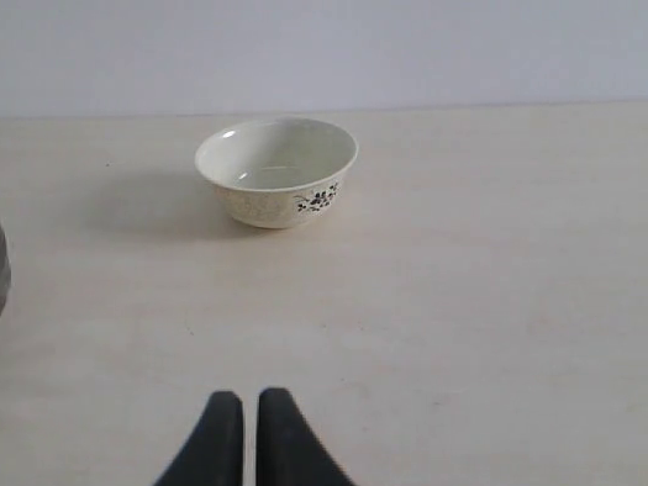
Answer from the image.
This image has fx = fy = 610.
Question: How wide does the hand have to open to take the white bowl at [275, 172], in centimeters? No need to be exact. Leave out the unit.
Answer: 11

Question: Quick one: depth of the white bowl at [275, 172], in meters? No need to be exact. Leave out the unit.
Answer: 0.52

